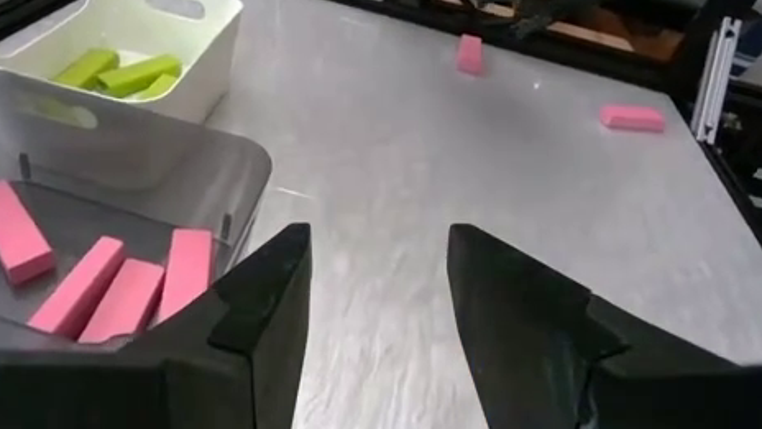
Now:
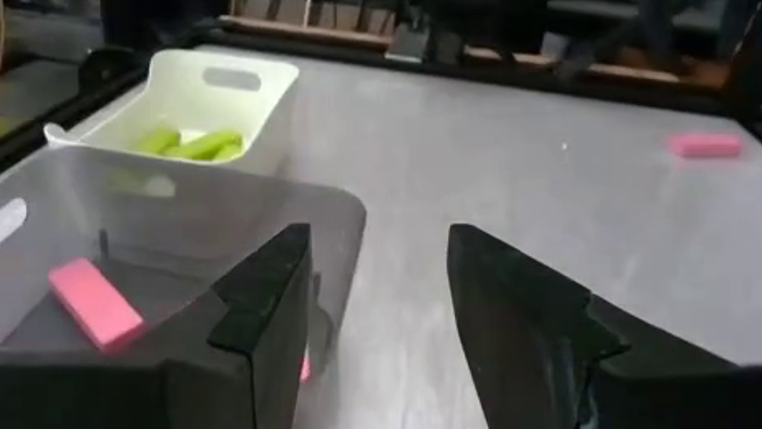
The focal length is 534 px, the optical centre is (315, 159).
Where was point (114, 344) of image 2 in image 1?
[23, 270]
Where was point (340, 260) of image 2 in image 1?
[252, 208]
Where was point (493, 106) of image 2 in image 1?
[444, 56]
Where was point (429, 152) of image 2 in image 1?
[370, 98]
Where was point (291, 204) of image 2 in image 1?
[213, 150]
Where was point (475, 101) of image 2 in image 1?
[428, 48]
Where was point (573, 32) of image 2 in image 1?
out of view
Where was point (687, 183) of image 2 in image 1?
[608, 155]
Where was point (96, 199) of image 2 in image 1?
[17, 123]
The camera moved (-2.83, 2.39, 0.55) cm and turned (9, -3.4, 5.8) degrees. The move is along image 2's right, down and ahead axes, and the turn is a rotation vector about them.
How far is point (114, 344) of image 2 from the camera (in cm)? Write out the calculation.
Same point in image 1: (23, 270)
Lens distortion: small
Without the rotation = (23, 270) rotated by (-9, 3.4, -5.8) degrees = (67, 385)
Shift in x = 67 - 114 = -47 px
Pixels from centre = 67 - 315 = -248 px
Depth = (focal length * move right - pixels from centre * move ahead) / shift = (534 * (-2.83) - (-248) * 0.55) / (-47) = (-1511.22 - (-136.4)) / (-47) = -1374.82 / (-47) = 29.3 cm
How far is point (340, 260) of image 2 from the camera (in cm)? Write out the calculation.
Same point in image 1: (252, 208)
Lens distortion: small
Without the rotation = (252, 208) rotated by (-9, 3.4, -5.8) degrees = (292, 299)
Shift in x = 292 - 340 = -48 px
Pixels from centre = 292 - 315 = -23 px
Depth = (focal length * move right - pixels from centre * move ahead) / shift = (534 * (-2.83) - (-23) * 0.55) / (-48) = (-1511.22 - (-12.65)) / (-48) = -1498.57 / (-48) = 31.2 cm
